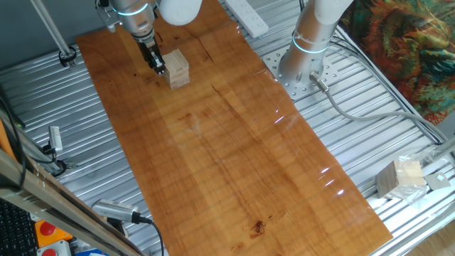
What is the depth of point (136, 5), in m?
0.845
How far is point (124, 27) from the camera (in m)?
0.923
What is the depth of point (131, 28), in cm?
91.3
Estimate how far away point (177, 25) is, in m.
0.812
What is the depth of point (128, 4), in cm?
83.3
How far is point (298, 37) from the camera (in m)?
1.066
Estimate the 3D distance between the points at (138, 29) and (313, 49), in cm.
54.8
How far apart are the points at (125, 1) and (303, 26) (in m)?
0.528
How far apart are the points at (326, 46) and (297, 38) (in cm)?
10.0
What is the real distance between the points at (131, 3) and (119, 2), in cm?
3.1
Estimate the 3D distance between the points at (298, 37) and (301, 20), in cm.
5.9
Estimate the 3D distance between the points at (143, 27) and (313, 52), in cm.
54.3
